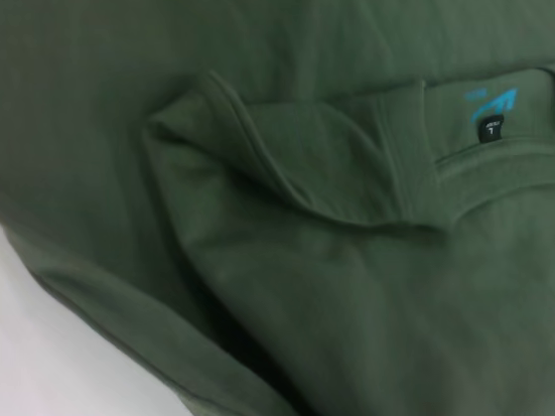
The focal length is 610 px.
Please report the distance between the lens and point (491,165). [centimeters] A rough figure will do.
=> About 34 cm.
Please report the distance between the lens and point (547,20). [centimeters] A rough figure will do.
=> About 40 cm.
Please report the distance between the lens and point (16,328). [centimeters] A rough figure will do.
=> About 22 cm.
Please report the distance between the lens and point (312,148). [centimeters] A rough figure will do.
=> About 29 cm.
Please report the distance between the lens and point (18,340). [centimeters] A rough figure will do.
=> About 21 cm.
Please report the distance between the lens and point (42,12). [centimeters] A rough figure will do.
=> About 25 cm.
